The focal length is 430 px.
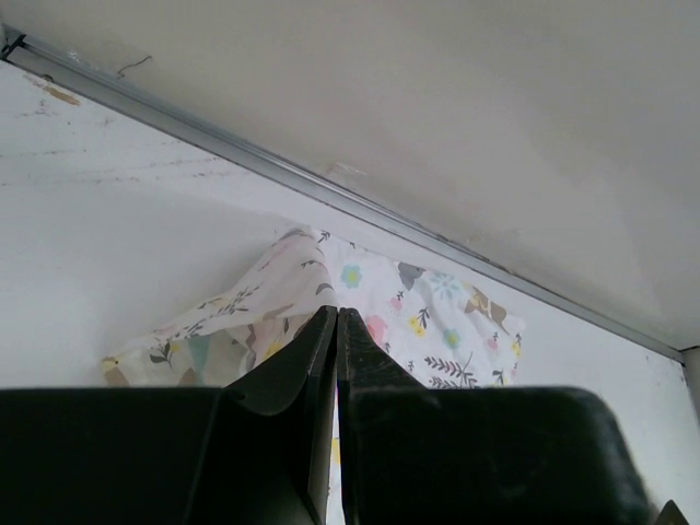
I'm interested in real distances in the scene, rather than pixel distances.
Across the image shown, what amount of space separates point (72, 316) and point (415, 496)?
1.272 feet

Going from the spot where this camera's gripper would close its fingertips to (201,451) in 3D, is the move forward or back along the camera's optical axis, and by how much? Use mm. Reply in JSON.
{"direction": "back", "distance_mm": 113}

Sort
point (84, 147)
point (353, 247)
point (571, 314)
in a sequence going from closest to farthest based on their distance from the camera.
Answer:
point (84, 147) < point (353, 247) < point (571, 314)

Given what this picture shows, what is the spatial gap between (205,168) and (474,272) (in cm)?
38.4

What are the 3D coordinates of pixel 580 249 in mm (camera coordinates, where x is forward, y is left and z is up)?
(612, -327, 27)

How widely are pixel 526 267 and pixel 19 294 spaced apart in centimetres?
62.5

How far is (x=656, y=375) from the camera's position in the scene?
741 millimetres

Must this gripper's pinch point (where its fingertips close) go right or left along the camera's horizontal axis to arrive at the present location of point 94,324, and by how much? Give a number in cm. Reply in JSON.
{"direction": "left", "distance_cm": 20.5}

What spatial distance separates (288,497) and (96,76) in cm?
50.7

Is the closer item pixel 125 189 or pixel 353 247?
pixel 125 189

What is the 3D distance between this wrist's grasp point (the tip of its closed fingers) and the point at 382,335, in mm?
332

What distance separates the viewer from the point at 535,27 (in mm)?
359

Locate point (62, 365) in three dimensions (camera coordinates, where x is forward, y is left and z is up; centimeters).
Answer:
(32.4, 22.2, -7.5)

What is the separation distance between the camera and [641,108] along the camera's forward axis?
413mm

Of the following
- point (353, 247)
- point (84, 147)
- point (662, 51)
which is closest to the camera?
point (662, 51)

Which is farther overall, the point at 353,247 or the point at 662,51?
the point at 353,247

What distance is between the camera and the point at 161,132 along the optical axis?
1.477 ft

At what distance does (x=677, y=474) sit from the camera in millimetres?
655

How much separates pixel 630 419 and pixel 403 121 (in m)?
0.57

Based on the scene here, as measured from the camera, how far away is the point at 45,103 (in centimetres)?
40.1

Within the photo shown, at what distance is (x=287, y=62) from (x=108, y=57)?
18.5cm

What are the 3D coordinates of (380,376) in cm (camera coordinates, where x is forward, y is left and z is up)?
(8.5, -0.5, -2.1)

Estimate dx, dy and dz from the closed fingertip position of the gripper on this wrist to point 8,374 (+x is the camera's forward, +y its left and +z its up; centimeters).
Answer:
(15.7, 24.4, -6.1)

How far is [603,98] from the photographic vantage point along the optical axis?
0.41 meters

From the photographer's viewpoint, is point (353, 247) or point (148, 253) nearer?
point (148, 253)

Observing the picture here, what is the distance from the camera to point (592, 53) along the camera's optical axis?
1.220 ft

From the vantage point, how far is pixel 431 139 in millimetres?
475
